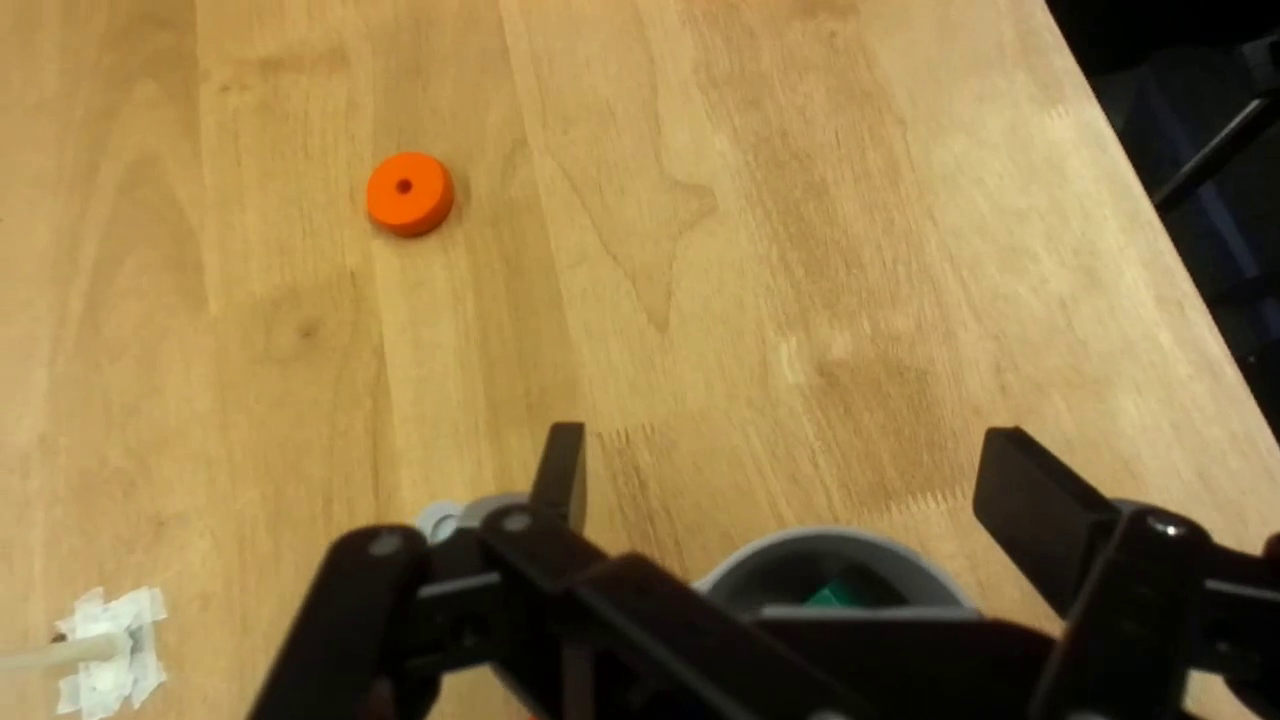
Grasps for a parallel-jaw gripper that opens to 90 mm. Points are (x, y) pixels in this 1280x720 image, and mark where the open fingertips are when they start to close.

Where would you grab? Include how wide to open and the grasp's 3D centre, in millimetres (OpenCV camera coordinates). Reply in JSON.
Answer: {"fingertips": [[361, 241], [467, 155]], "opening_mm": 58, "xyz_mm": [-98, -72, 317]}

